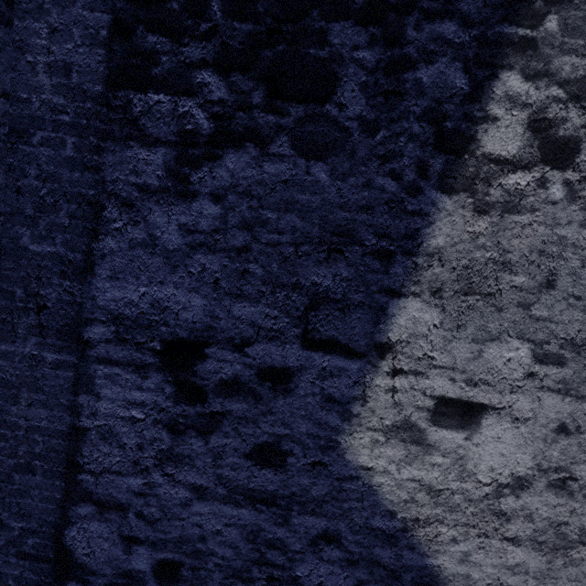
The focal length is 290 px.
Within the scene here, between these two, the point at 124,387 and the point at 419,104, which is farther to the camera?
the point at 124,387

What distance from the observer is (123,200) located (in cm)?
138

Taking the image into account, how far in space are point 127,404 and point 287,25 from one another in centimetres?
193

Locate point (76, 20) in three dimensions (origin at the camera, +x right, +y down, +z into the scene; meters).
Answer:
(-0.96, -1.21, 1.30)

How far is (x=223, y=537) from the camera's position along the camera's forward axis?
61.8 inches

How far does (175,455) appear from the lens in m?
1.53

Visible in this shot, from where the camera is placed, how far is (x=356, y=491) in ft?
4.95

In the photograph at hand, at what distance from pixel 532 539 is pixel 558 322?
113cm

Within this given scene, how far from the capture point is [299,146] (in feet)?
4.34

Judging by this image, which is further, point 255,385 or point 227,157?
point 255,385

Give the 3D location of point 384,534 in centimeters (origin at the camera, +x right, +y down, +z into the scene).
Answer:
(48, 126, 153)

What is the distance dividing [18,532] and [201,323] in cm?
159

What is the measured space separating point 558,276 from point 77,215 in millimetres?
2266

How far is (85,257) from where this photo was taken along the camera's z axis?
142 centimetres

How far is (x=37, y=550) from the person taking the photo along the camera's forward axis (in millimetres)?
1627

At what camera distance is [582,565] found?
1509mm

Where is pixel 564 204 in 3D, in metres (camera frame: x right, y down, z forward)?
(1.21, -0.39, 1.31)

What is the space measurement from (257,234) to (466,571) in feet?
6.72

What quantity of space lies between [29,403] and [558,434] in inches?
105

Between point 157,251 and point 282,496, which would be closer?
point 157,251

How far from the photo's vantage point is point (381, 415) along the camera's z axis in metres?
1.46
